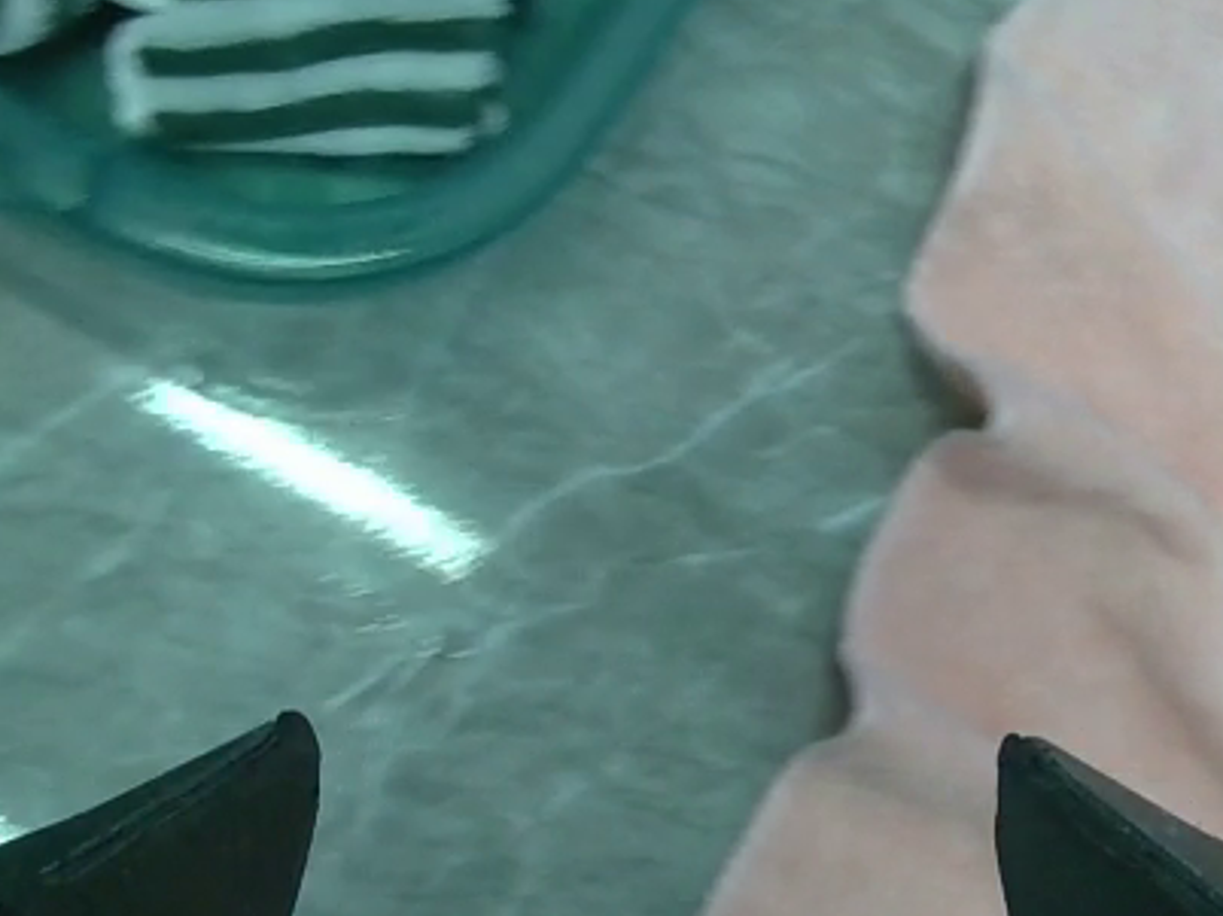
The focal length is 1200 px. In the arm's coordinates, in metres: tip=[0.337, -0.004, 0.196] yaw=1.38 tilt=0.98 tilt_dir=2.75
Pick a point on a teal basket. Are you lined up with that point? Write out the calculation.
Teal basket: at (16, 138)
Going straight down, the gripper lands at: (483, 721)
Error right in the image ≈ -0.100 m
Error up in the image ≈ 0.110 m
Image right, in the arm's axes = (cos(yaw), sin(yaw)) = (cos(1.38), sin(1.38)) = (0.190, 0.982)
Image up, in the arm's axes = (-sin(yaw), cos(yaw)) = (-0.982, 0.190)
Move = error right × image right + error up × image up = -0.100 × (0.190, 0.982) + 0.110 × (-0.982, 0.190) = (-0.127, -0.077) m
Target = tip + move = (0.337, -0.004) + (-0.127, -0.077) = (0.210, -0.081) m
Distance to move = √((-0.127)² + (-0.077)²) = 0.149 m
Lined up (within 0.02 m)? 0.149 ≥ 0.02, so no
